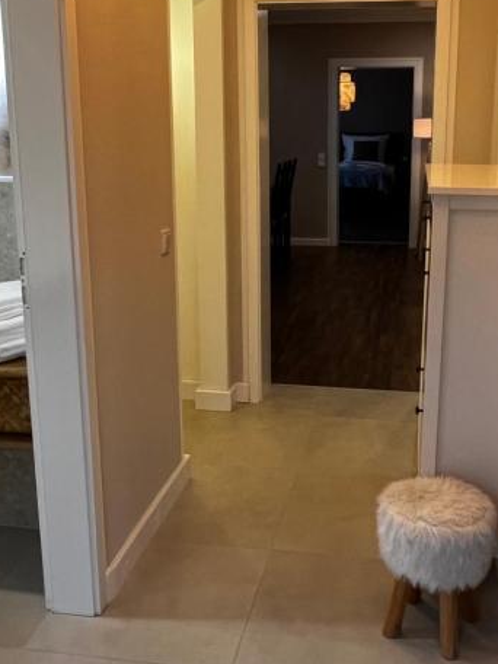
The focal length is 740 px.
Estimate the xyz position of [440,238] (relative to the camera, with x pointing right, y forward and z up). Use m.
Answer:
(0.55, 2.11, 0.27)

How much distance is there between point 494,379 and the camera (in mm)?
2209

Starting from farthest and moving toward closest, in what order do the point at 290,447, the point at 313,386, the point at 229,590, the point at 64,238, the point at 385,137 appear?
the point at 385,137 → the point at 313,386 → the point at 290,447 → the point at 229,590 → the point at 64,238

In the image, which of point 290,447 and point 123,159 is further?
point 290,447

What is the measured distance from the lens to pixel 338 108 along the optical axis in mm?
8095

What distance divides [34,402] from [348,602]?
1.14 metres

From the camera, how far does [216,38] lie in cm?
338

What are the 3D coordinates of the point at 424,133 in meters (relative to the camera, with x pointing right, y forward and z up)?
(0.80, 3.31, 0.91)

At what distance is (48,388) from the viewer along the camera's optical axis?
2.16 meters

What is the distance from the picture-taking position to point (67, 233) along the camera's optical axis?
2.02 meters

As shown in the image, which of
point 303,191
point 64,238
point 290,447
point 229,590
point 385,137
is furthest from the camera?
point 385,137

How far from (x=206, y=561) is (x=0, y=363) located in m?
0.96

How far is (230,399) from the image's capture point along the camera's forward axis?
3.87 m

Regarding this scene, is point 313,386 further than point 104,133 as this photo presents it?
Yes

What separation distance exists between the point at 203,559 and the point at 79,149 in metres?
1.44

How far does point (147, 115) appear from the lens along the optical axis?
251 centimetres

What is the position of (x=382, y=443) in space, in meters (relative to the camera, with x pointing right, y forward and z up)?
(0.62, 3.48, -0.51)

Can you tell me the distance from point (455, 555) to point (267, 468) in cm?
135

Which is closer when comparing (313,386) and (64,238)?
(64,238)

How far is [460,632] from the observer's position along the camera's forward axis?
7.22 ft

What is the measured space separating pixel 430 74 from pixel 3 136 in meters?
6.12

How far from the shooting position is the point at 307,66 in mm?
8011

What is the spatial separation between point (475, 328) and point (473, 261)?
0.66 feet
